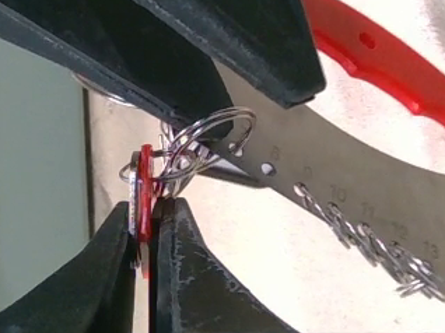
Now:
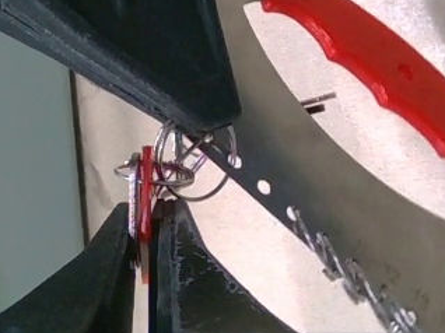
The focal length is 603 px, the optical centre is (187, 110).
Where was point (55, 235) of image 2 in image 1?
[62, 255]
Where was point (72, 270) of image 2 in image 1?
on the gripper
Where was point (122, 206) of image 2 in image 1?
on the gripper
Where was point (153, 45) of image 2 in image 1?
moved
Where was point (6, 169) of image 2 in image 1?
[18, 188]
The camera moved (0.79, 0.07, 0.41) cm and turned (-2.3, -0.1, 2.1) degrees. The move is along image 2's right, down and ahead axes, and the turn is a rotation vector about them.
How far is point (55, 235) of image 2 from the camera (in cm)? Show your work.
Same point in image 1: (62, 255)
Lens distortion: small
Corrected for the turn = (62, 255) rotated by (2.3, 0.1, -2.1) degrees = (69, 234)
Shift in x = 69 - 55 = 14 px
Pixels from centre = 69 - 187 = -118 px
Depth = (focal length * move right - pixels from centre * move ahead) / shift = (603 * 0.79 - (-118) * 0.41) / 14 = (476.37 - (-48.38)) / 14 = 524.75 / 14 = 37.5 cm
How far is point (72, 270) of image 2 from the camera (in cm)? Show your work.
Same point in image 1: it moves with the camera, so can't triangulate
Estimated depth ≈ 9.7 cm
